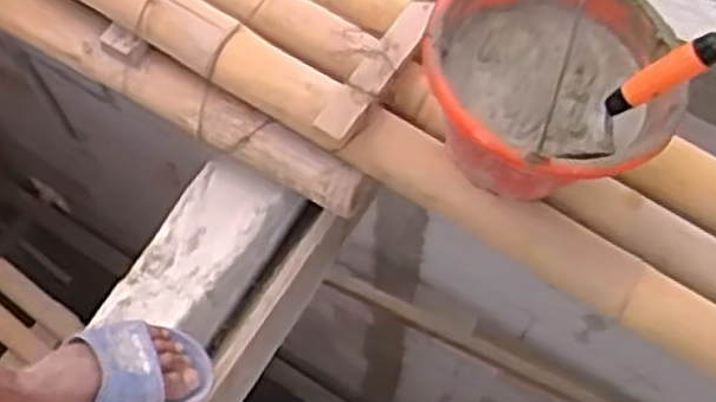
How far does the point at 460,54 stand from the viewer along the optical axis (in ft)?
2.994

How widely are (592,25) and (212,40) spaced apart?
0.406 metres

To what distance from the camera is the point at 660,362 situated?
2.093 meters

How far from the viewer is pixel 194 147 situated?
259.0 cm

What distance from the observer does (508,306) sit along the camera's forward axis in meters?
2.274

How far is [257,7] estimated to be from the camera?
104.7cm

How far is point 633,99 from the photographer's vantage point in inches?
33.28

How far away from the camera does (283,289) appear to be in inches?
45.60

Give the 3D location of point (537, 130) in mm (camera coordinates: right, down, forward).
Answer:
(175, -68, 899)

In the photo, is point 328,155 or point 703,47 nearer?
point 703,47

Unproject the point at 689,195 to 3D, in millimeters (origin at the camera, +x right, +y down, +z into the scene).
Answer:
(370, -6, 1036)

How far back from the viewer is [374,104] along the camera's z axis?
0.967m

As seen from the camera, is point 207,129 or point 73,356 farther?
point 207,129

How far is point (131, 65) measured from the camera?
108.2 cm

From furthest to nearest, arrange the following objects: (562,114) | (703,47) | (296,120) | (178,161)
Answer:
1. (178,161)
2. (296,120)
3. (562,114)
4. (703,47)

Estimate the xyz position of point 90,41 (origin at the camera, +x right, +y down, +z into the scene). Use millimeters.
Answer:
(-316, -188, 1093)

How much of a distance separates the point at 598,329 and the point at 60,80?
1.635 m

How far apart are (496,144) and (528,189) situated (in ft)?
0.377

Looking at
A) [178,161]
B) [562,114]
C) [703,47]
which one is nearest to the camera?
[703,47]

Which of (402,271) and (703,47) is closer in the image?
(703,47)

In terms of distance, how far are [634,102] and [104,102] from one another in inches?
79.26

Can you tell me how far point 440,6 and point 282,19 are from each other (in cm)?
21.5

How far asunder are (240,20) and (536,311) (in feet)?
4.547
